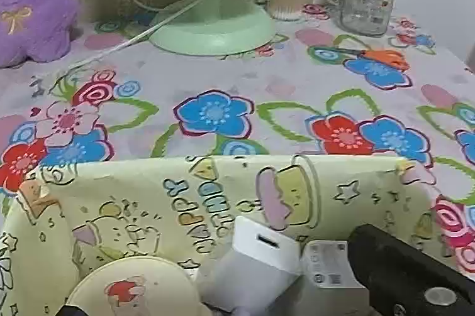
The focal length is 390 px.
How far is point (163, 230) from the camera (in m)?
0.203
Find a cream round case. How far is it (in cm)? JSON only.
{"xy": [134, 300], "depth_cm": 18.9}
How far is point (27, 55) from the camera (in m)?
0.442
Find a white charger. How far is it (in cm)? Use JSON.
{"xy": [260, 263], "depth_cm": 18.3}
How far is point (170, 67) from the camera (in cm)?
43.1
